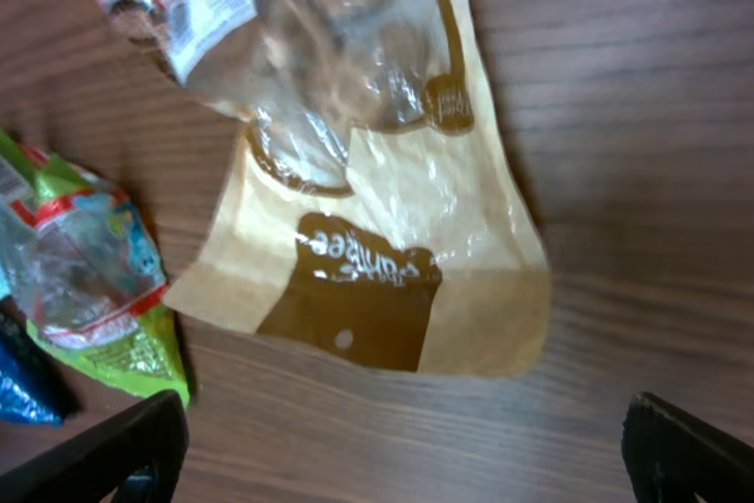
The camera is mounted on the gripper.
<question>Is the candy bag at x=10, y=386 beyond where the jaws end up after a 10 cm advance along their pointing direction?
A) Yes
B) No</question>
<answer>A</answer>
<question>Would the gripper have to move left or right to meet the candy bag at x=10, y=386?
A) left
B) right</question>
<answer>A</answer>
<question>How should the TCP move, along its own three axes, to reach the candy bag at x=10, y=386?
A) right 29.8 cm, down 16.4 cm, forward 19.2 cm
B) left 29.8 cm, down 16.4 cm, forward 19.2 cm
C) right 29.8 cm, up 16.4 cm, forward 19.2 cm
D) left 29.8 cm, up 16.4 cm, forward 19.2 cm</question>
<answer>B</answer>
